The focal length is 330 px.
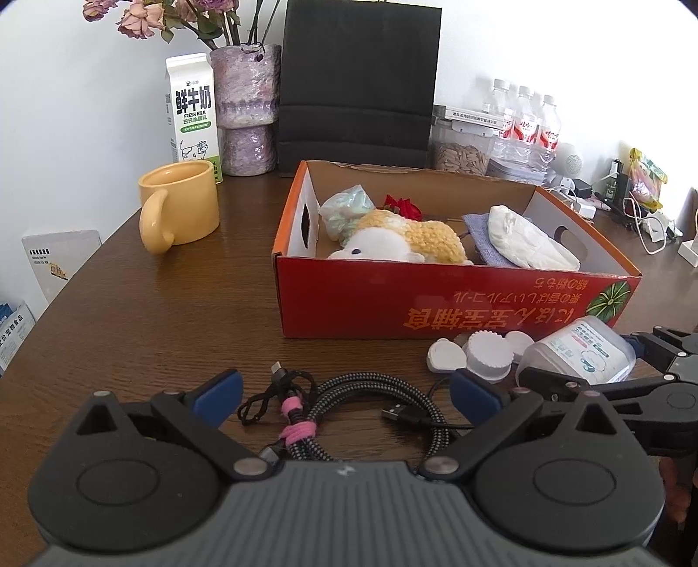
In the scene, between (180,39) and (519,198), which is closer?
(519,198)

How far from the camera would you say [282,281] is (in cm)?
19.9

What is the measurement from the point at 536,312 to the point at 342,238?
20.0 centimetres

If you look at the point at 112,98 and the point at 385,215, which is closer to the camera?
the point at 385,215

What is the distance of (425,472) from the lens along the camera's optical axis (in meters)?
0.057

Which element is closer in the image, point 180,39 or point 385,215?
point 385,215

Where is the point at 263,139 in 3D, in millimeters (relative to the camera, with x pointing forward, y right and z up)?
(511, -146, 264)

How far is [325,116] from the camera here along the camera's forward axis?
0.478m

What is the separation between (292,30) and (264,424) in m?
0.536

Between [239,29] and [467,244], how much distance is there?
518 mm

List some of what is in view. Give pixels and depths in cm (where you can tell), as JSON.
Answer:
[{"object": "coiled braided cable", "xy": [349, 397]}, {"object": "yellow mug", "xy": [179, 210], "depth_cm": 31.0}, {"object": "plush toy", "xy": [402, 242], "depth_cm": 24.9}, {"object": "red box", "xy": [436, 305], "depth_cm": 21.6}, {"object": "black paper bag", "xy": [358, 83], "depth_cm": 44.5}, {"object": "white cloth", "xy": [528, 244], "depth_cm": 27.6}]

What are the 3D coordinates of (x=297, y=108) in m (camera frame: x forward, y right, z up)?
(0.469, -0.081, 0.299)

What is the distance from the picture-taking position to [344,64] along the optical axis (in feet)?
1.401

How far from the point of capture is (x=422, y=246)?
0.857ft

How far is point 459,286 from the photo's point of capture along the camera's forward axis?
8.09 inches

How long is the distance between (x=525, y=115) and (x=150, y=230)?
2.219ft

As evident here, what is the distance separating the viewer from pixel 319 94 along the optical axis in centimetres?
45.6

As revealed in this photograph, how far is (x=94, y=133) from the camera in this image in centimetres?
53.1
